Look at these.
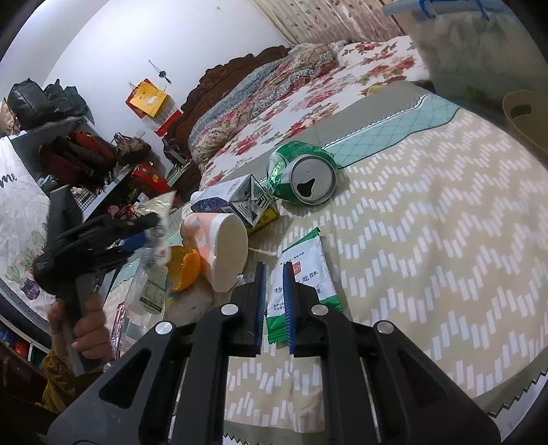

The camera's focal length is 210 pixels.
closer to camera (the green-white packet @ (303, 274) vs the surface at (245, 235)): The green-white packet @ (303, 274)
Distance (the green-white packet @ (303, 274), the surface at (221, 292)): 0.107m
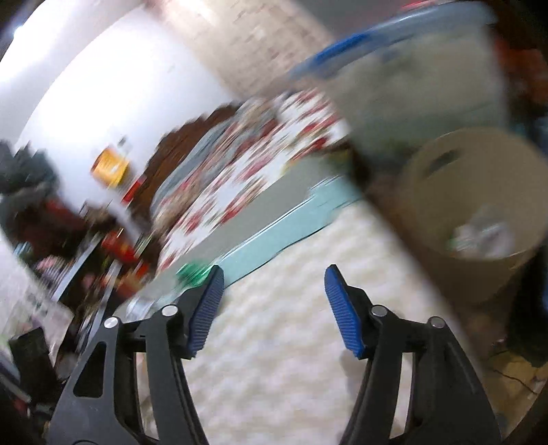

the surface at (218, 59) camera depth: 1.647m
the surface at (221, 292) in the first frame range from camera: 0.229m
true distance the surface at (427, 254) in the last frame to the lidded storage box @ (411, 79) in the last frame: 0.251m
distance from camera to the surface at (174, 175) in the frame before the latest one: 1.889m
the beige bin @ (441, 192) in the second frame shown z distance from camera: 0.226m
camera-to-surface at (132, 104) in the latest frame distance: 1.740m
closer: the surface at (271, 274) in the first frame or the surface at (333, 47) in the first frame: The surface at (271, 274) in the first frame
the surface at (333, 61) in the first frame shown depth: 1.081m
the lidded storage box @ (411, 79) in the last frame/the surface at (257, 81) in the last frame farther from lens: The surface at (257, 81) in the last frame
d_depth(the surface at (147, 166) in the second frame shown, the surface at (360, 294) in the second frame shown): 1.912m
